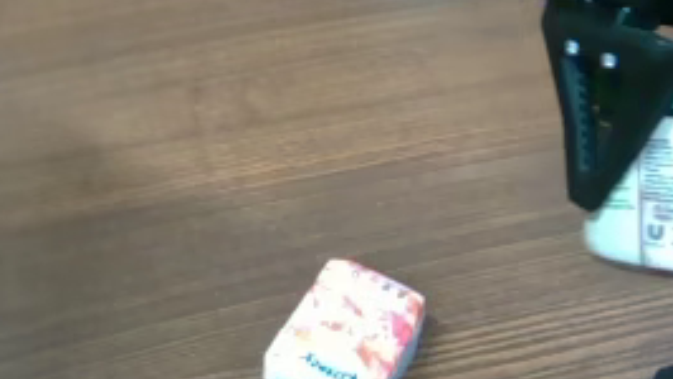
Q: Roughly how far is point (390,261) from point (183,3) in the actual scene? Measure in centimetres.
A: 28.7 centimetres.
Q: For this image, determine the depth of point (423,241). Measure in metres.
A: 0.486 metres.
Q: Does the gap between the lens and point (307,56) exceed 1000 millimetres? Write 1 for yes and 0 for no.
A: 0
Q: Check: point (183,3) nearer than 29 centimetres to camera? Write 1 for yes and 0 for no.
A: 0
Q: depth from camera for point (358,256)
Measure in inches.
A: 18.8 inches.
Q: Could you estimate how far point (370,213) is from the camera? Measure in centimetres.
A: 49.7 centimetres.
